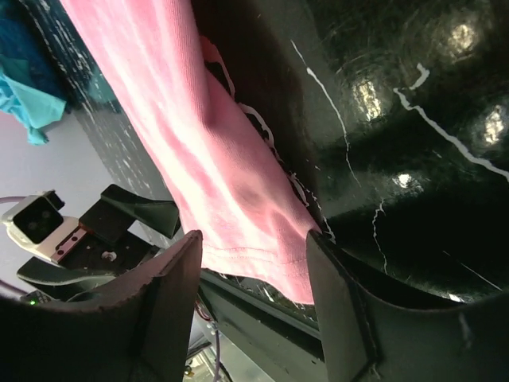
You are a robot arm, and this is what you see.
### What lateral offset separates the cloth at (231, 189) from the gripper's fingertips?
Left 1.1 centimeters.

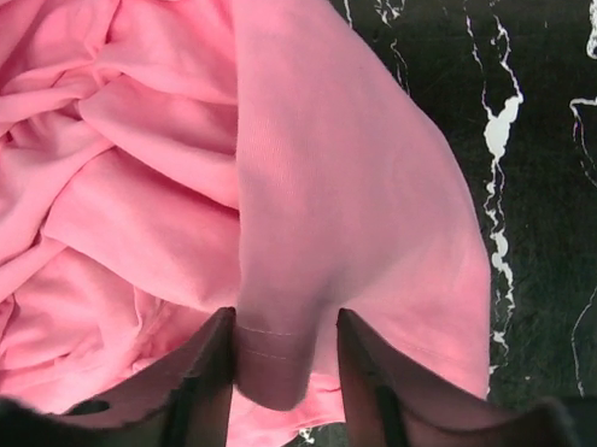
### What lateral offset separates the pink cloth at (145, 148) from the gripper's fingertips?
Left 6.2 centimeters.

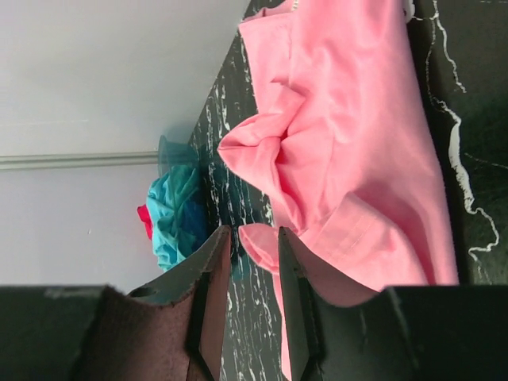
### What lateral offset separates the cloth at (336, 146) from the gripper's fingertips?
Right 6.2 centimeters.

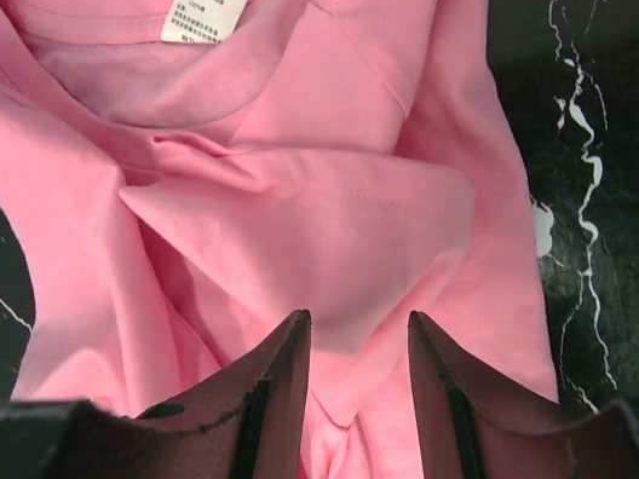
### What lateral offset separates the pink t-shirt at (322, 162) from the gripper's fingertips?
Left 1.2 centimeters.

